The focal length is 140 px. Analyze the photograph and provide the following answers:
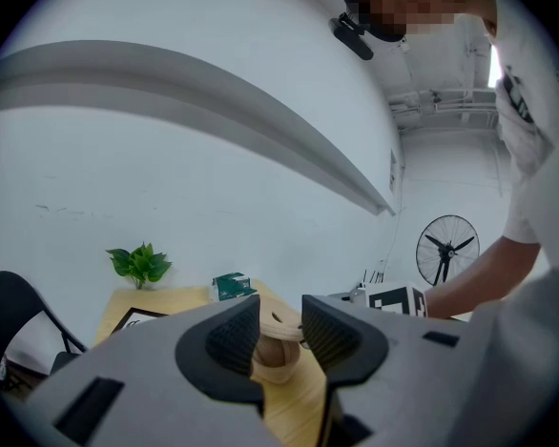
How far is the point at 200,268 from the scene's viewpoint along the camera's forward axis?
524 mm

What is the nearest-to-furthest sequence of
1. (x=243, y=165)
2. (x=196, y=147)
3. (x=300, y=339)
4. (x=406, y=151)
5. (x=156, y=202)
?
(x=300, y=339) → (x=156, y=202) → (x=196, y=147) → (x=243, y=165) → (x=406, y=151)

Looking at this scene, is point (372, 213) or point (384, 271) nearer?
point (372, 213)

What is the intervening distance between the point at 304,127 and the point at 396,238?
2560mm

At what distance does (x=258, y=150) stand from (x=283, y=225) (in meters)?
0.394

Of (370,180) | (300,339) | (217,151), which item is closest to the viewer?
(300,339)

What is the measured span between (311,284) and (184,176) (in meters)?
1.023

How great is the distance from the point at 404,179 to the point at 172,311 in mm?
3376

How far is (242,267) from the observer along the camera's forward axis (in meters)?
0.643

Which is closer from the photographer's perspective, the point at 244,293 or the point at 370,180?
the point at 244,293

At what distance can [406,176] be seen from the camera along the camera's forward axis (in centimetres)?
208.8

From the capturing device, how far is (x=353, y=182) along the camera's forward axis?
1.188m

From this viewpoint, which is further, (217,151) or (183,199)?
(217,151)

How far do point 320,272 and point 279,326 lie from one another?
93.2 cm

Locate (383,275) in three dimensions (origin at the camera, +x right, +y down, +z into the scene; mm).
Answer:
(1861, 937, 2148)

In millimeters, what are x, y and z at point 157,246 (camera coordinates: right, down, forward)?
(-429, 80, 418)

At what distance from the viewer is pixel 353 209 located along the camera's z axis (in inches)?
50.39

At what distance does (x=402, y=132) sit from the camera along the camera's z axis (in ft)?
6.824

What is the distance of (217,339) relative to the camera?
6.1 cm

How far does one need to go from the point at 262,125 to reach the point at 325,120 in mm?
319

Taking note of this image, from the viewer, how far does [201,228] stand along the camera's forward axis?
511mm

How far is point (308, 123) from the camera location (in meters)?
0.550

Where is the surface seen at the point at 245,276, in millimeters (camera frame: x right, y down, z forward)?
(-139, 220, 563)
